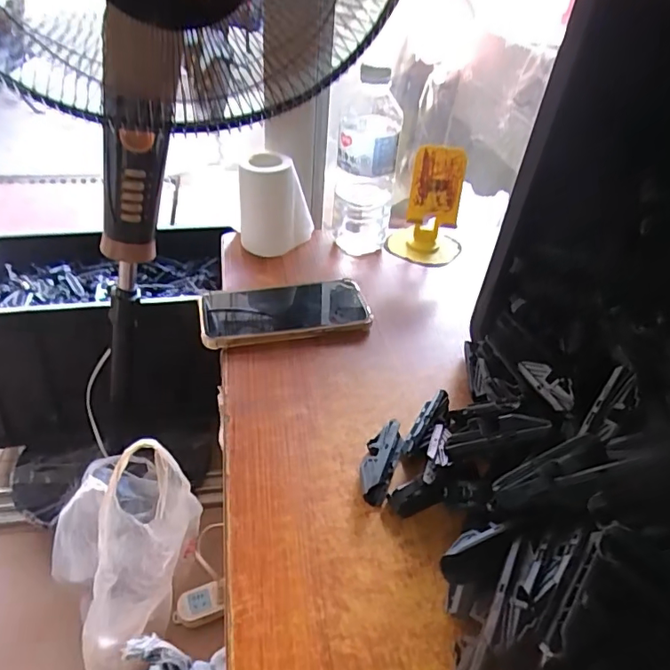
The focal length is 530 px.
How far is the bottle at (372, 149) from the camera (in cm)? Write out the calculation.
Opposite edges: (378, 66), (353, 256)
Physical size ≈ 22.9 cm
Apparent size = sqrt((378 - 353)^2 + (256 - 66)^2) = 192 px
Distance from the camera = focal length * physical size / apparent size = 530 * 22.9 / 192 = 63.2 cm
